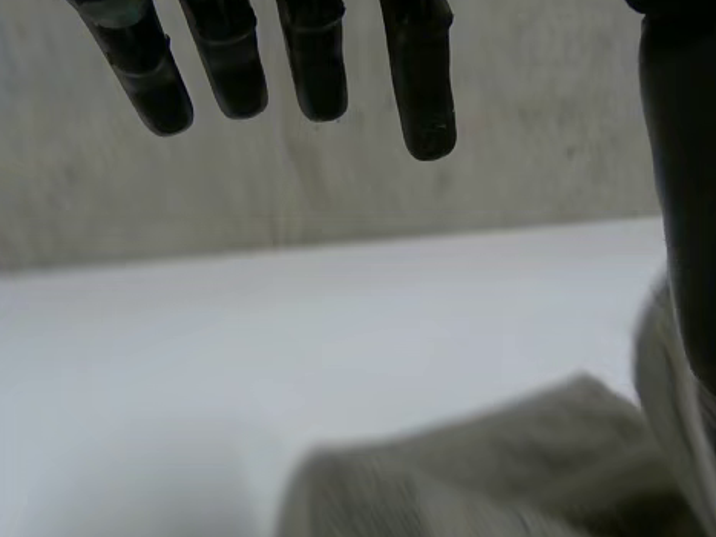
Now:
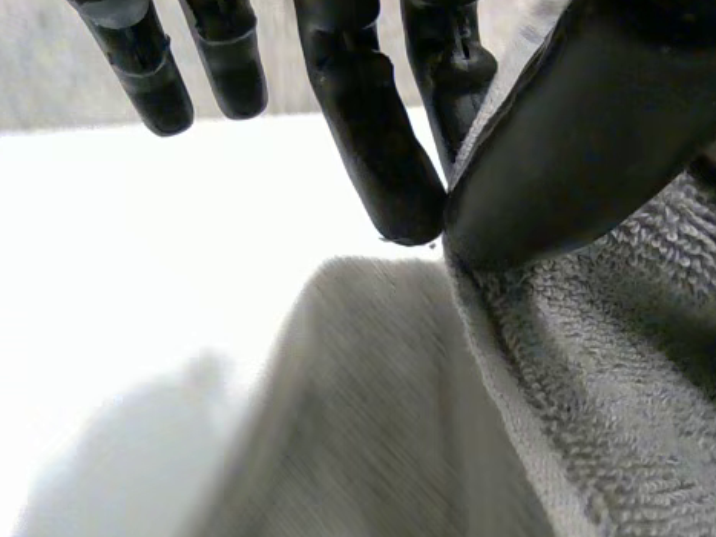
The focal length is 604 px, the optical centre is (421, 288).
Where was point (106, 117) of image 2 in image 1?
[119, 255]
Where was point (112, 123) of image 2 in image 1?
[125, 260]
